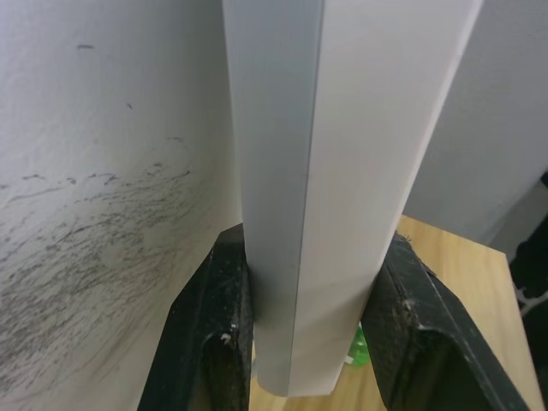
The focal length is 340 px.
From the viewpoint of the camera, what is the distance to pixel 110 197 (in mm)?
82

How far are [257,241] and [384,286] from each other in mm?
26

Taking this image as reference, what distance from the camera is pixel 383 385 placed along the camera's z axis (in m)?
0.069

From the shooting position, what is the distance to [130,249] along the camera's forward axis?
9.6 centimetres

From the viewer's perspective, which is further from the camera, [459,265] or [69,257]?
[459,265]

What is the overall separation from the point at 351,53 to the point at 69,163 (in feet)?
0.193

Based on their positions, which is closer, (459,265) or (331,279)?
(331,279)

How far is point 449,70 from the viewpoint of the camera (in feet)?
0.162

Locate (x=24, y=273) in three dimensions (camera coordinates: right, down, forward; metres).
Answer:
(-0.052, 0.015, 0.071)

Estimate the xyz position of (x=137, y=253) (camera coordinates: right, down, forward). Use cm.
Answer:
(-3.9, 1.5, 9.9)

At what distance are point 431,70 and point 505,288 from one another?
55.3cm

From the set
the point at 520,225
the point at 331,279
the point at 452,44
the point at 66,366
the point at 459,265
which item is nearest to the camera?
the point at 452,44

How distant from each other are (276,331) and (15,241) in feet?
0.192

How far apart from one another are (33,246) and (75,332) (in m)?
0.035

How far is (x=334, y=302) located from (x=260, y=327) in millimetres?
21

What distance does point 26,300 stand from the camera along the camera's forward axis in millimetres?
74

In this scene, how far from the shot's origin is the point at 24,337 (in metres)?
0.078

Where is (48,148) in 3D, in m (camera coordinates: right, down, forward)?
(-0.043, -0.010, 0.065)

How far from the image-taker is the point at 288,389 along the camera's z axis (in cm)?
10.2

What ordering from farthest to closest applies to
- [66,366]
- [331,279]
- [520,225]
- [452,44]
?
[520,225] > [66,366] > [331,279] > [452,44]

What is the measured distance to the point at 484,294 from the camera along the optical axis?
460 millimetres

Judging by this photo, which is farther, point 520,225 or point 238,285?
point 520,225

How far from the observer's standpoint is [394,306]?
62 millimetres
